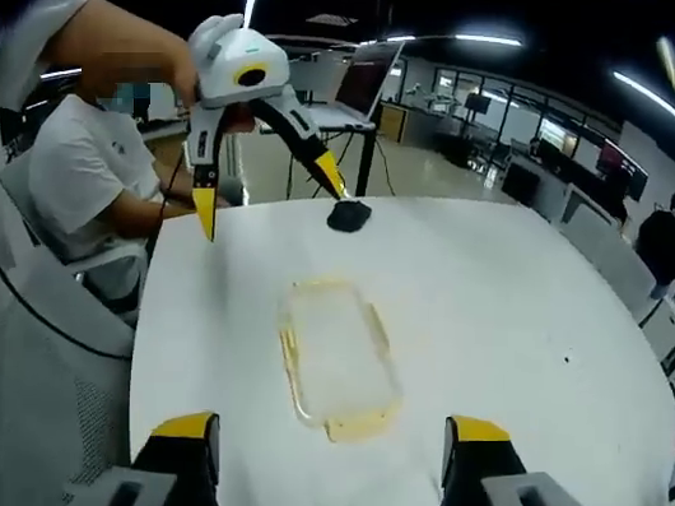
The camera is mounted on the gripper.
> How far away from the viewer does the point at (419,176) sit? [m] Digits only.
3.070
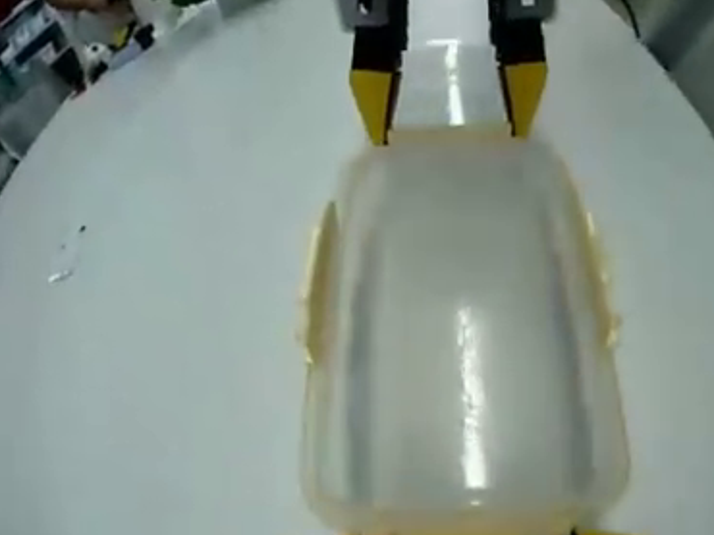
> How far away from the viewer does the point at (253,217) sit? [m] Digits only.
0.280
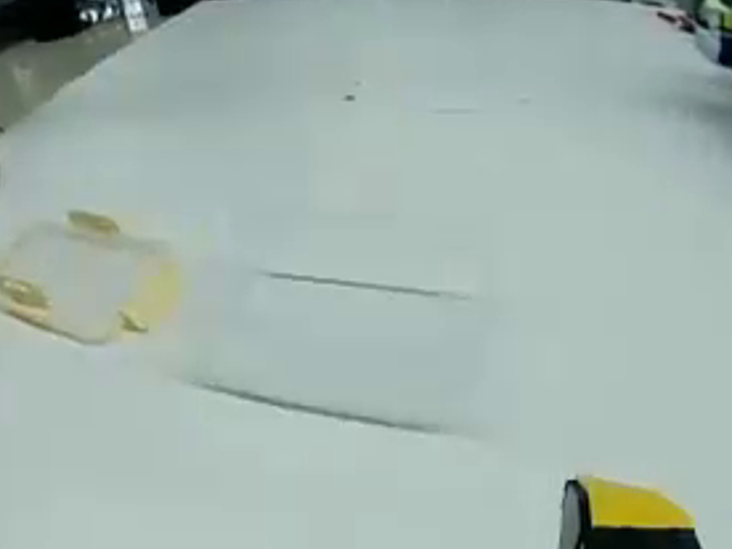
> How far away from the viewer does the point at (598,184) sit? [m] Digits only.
0.479
